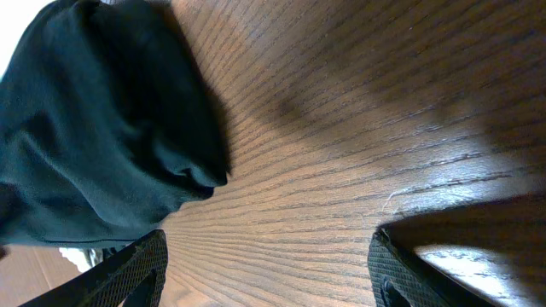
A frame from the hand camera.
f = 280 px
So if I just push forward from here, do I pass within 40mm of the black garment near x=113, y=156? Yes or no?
No
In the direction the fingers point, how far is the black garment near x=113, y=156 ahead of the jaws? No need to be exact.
6cm
